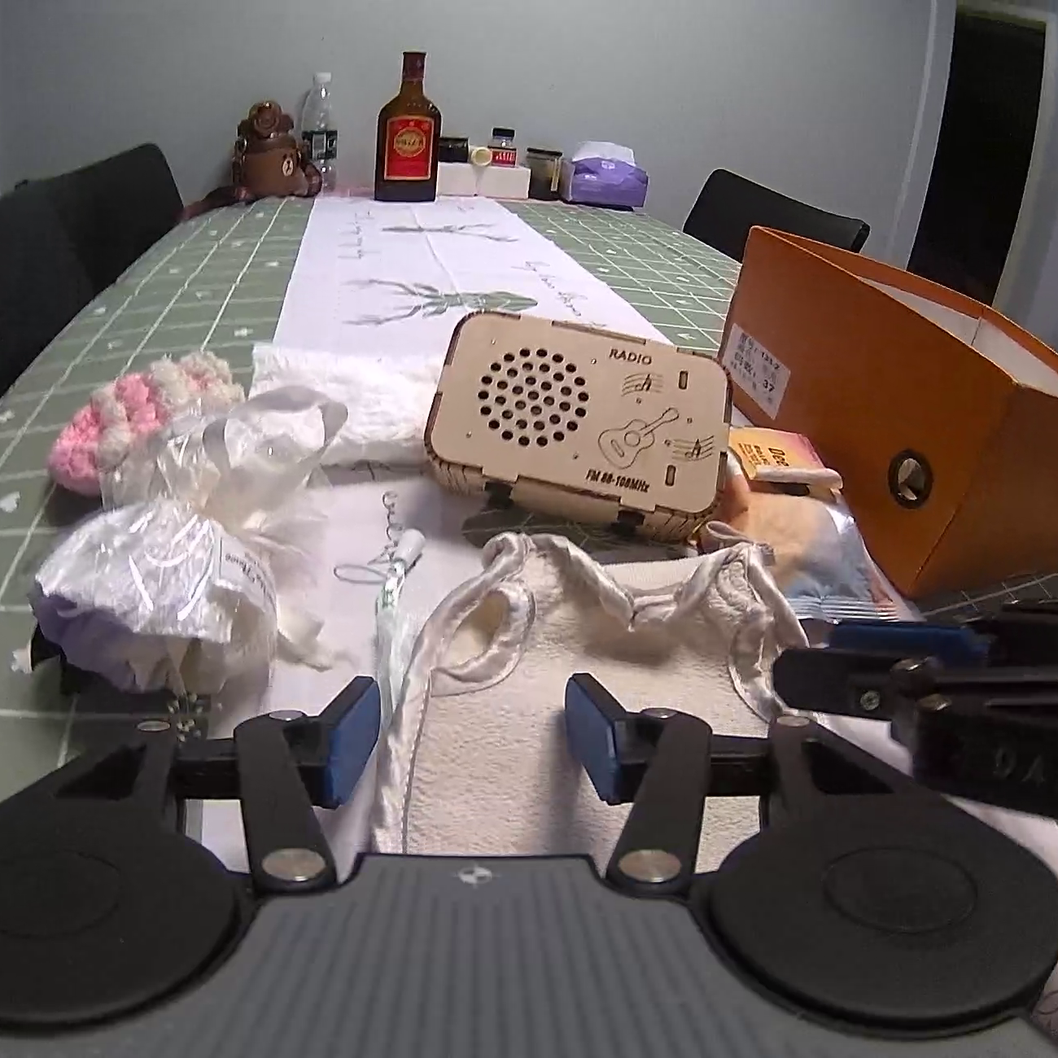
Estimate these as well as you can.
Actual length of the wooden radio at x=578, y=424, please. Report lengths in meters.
0.113

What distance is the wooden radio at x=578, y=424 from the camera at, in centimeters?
22.2

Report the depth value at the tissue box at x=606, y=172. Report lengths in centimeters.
93.5

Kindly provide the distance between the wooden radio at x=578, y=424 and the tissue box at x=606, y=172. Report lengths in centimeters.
97.0

